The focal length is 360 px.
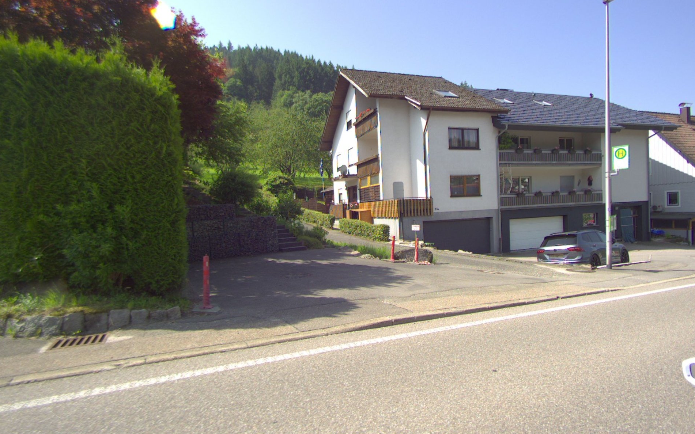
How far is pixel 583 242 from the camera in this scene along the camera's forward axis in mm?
12873

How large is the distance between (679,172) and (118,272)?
42059mm

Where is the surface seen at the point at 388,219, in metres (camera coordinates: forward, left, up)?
(21.37, -2.46, -0.12)

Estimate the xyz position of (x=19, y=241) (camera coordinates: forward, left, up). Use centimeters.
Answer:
(484, 436, -31)

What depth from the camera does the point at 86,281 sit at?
505 centimetres

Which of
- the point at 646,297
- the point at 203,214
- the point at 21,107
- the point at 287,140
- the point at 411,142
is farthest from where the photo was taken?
the point at 287,140

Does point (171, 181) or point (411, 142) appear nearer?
point (171, 181)

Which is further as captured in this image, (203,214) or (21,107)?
(203,214)

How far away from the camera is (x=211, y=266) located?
10.0 meters

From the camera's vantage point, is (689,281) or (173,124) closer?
(173,124)

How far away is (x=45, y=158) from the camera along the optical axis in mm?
4919

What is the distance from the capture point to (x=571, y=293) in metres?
7.14

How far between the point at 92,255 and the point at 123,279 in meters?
0.81

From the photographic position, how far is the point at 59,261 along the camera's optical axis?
510cm

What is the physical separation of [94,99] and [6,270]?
2489 millimetres

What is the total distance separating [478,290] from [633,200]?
29485 mm

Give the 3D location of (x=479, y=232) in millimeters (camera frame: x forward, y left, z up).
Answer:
(22731, -8394, -964)

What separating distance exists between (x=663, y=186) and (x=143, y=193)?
42.1 meters

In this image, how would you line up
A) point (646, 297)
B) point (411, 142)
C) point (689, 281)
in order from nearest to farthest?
point (646, 297) → point (689, 281) → point (411, 142)

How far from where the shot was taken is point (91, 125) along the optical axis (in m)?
5.16

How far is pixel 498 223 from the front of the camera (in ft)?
74.4

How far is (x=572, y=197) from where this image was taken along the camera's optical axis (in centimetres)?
2477

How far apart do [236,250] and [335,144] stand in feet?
64.0
